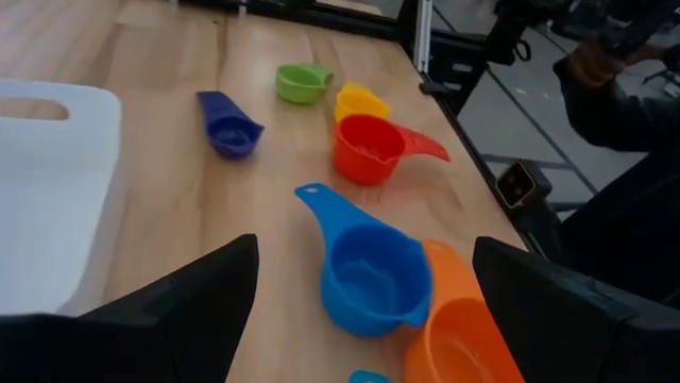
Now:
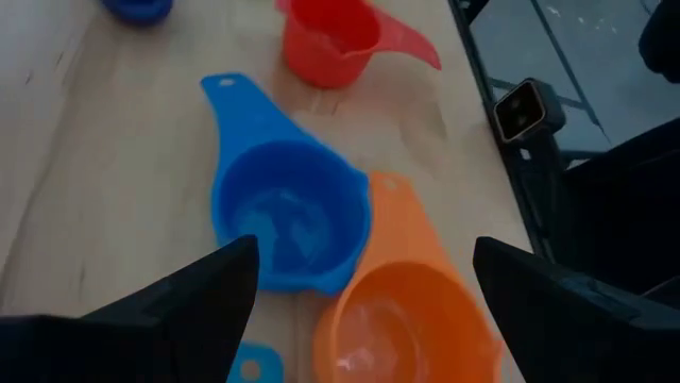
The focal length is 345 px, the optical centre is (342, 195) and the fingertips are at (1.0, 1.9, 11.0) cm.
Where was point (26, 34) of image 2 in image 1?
[169, 174]
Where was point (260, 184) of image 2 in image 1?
[348, 258]
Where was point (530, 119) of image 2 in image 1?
[525, 189]
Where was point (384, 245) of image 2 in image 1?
[444, 289]
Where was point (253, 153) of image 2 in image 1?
[344, 236]
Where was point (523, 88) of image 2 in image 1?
[514, 167]
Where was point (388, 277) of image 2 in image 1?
[453, 310]
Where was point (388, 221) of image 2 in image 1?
[443, 272]
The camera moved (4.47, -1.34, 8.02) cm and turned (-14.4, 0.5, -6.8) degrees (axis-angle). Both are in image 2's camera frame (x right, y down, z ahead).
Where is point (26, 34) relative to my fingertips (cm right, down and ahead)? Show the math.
Same point in image 1: (169, 174)
Lens distortion: small
With the camera's turn undone = (169, 174) rotated by (14.4, -0.5, 6.8) degrees = (165, 61)
Parallax in x = 165 - 26 = 139 px
Pixels from centre = 165 - 342 = -177 px
Depth = (focal length * move right - pixels from centre * move ahead) / parallax = (345 * 4.47 - (-177) * 8.02) / 139 = (1542.15 - (-1419.54)) / 139 = 2961.69 / 139 = 21.3 cm
Right of the camera: about -19.7 cm
Down from the camera: about -10.0 cm
From the fingertips = (right, down, depth) - fingertips = (-19.7, -10.0, 21.3) - (1.0, 1.9, 11.0) = (-20.7, -11.9, 10.3) cm
Would the fingertips close on that exact spot? no
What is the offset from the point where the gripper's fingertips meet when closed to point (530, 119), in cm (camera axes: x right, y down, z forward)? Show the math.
Same point in image 1: (525, 189)
Lens distortion: small
With the camera's turn undone = (525, 189) rotated by (14.4, -0.5, 6.8) degrees = (531, 123)
Parallax in y = 123 - 119 = 4 px, too small to triangulate
Estimated depth: about 28.5 cm
Right of the camera: about 15.7 cm
Down from the camera: about -6.3 cm
From the fingertips = (right, down, depth) - fingertips = (15.7, -6.3, 28.5) - (1.0, 1.9, 11.0) = (14.7, -8.2, 17.5) cm
Would the fingertips close on that exact spot? no
